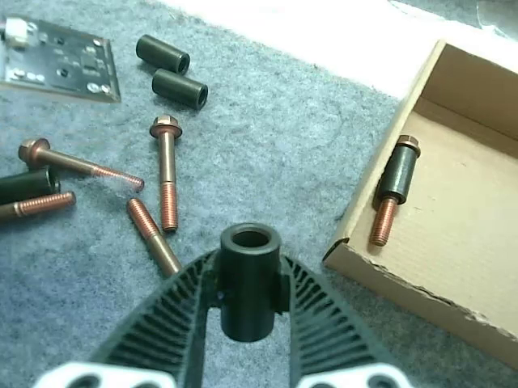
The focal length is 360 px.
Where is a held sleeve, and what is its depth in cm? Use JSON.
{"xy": [247, 310], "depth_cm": 11.8}
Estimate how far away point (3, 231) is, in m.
0.21
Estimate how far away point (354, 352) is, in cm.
8.2
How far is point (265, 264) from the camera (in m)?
0.11
